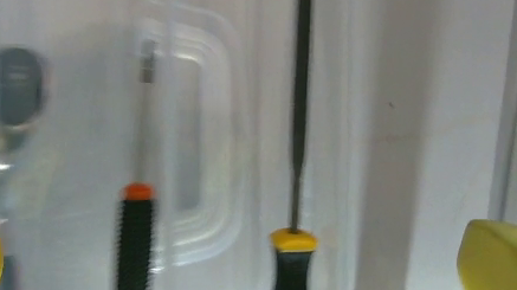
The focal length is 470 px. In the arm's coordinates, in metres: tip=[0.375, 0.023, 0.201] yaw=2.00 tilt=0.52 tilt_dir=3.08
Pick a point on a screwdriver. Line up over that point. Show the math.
Screwdriver: pixel (135, 243)
Where the gripper would land: (147, 129)
Error right in the image ≈ -0.015 m
Error up in the image ≈ -0.023 m
Image right, in the arm's axes = (cos(yaw), sin(yaw)) = (cos(2.00), sin(2.00)) = (-0.416, 0.909)
Image up, in the arm's axes = (-sin(yaw), cos(yaw)) = (-0.909, -0.416)
Move = error right × image right + error up × image up = -0.015 × (-0.416, 0.909) + (-0.023) × (-0.909, -0.416) = (0.027, -0.004) m
Goal = tip + move = (0.375, 0.023) + (0.027, -0.004) = (0.402, 0.019) m
Length of the move = √(0.027² + (-0.004)²) = 0.027 m
Lined up before moving (within 0.02 m)? 0.027 ≥ 0.02, so no
